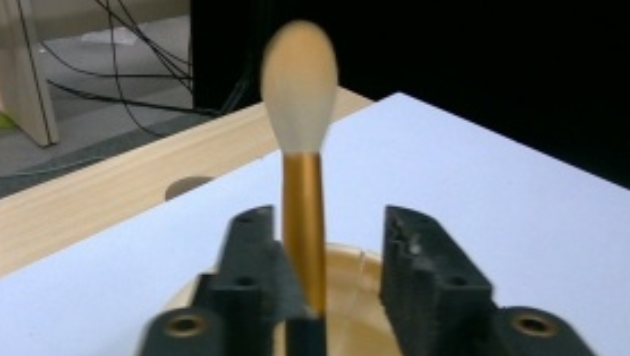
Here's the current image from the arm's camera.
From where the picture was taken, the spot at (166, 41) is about 186.9cm away.
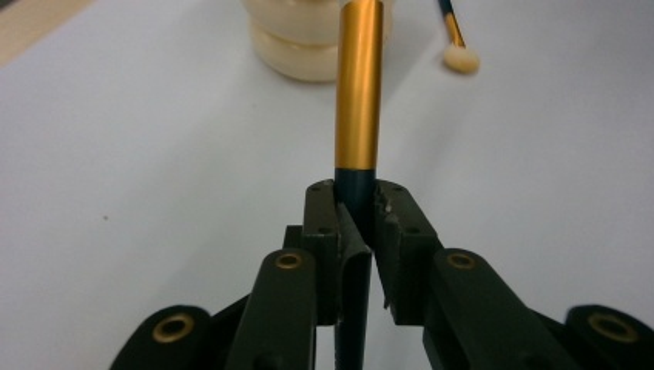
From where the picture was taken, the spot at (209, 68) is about 25.2cm away.
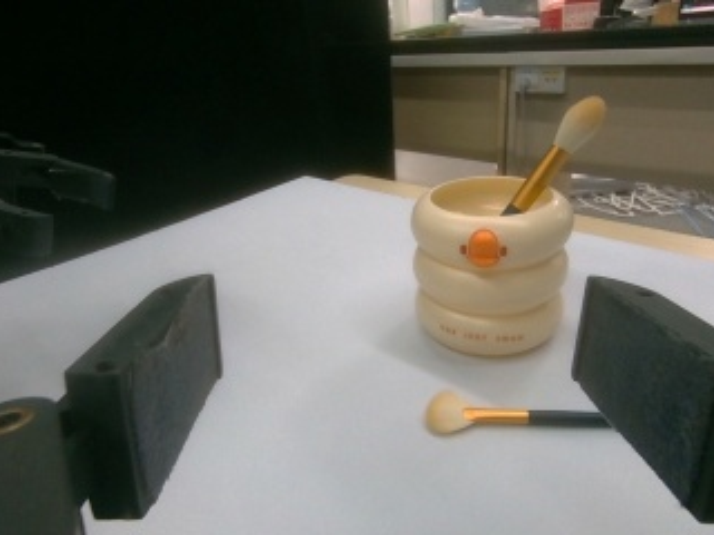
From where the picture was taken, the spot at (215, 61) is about 88.1cm away.
